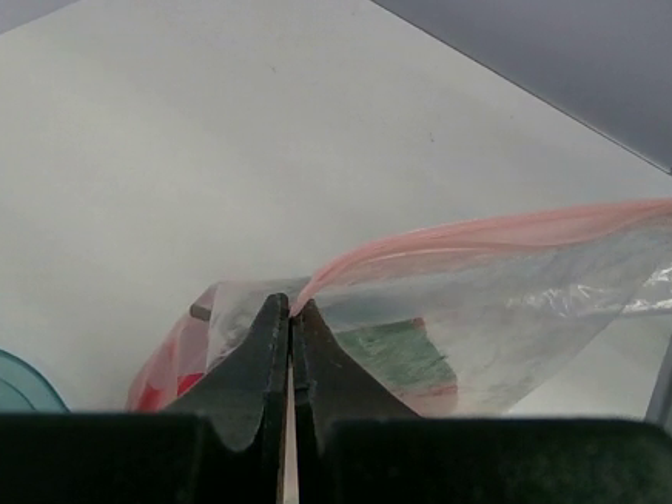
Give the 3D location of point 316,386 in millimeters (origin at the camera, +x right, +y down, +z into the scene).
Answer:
(-3, 20, 90)

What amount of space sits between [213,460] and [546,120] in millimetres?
753

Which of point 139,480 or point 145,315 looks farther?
point 145,315

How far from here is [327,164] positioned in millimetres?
595

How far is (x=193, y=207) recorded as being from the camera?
52.4 centimetres

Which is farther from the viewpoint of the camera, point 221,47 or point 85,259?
point 221,47

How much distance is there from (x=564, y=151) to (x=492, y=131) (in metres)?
0.088

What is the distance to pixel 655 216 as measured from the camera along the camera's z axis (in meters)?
0.242

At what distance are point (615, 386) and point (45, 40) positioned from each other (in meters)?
0.639

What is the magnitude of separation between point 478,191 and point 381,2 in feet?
1.324

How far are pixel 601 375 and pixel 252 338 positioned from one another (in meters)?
0.486

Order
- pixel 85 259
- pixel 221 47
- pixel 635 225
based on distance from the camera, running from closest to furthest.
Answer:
pixel 635 225, pixel 85 259, pixel 221 47

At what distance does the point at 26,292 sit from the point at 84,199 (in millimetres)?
98

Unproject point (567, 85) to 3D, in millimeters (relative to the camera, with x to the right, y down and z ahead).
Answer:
(307, -221, 804)

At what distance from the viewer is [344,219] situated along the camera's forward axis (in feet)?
1.832

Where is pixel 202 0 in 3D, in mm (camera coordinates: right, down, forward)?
(-161, -303, 707)

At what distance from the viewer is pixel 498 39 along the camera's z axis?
81.9 cm

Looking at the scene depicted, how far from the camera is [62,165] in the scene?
0.515 m

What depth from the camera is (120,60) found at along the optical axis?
2.005ft

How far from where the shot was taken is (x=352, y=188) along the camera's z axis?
58.3 cm

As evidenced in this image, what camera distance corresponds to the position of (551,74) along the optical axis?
0.808 metres

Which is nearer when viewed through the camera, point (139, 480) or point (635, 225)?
point (139, 480)

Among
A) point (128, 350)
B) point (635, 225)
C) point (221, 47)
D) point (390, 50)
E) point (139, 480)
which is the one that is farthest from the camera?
point (390, 50)
